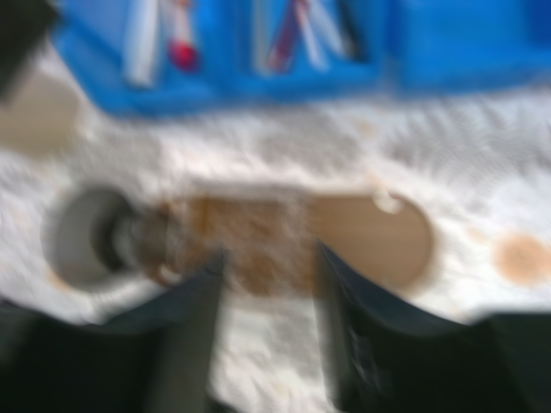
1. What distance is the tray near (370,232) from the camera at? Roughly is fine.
319 millimeters
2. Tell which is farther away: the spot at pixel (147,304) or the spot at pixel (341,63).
the spot at pixel (341,63)
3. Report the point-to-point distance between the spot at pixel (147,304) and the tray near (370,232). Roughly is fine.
264 millimeters
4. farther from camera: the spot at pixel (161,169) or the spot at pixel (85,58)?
the spot at pixel (161,169)
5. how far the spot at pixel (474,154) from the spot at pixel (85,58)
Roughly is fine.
405 millimeters
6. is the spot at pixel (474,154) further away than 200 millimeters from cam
yep
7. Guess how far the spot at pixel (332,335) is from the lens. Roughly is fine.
111 millimeters
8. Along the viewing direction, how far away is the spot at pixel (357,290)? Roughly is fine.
94 millimeters
